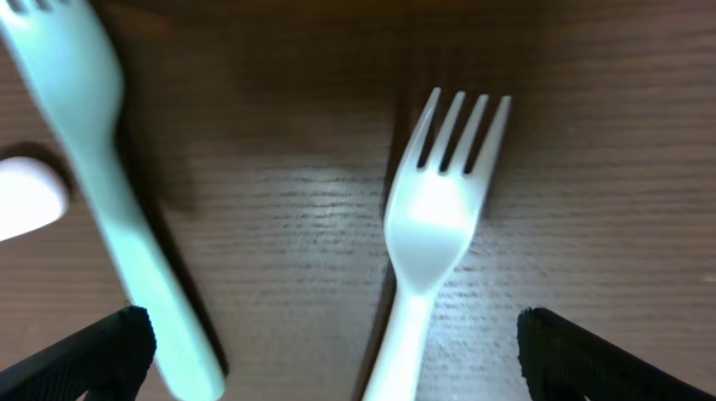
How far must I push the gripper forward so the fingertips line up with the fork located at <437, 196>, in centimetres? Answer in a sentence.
The fork located at <437, 196> lies ahead of the gripper tips, along the gripper axis, by 2.5 cm.
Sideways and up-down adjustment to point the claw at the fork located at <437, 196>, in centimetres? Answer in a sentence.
The gripper is lined up with the fork located at <437, 196> once it moves 3.0 cm to the right and 2.3 cm up.
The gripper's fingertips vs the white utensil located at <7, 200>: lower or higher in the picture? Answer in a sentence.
The gripper's fingertips are lower in the picture.
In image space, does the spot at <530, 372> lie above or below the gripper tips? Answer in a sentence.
In the photo, the spot at <530, 372> is below the gripper tips.
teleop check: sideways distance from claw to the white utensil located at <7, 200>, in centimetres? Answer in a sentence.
Measured left/right from the fingertips, the white utensil located at <7, 200> sits 9.7 cm to the left.
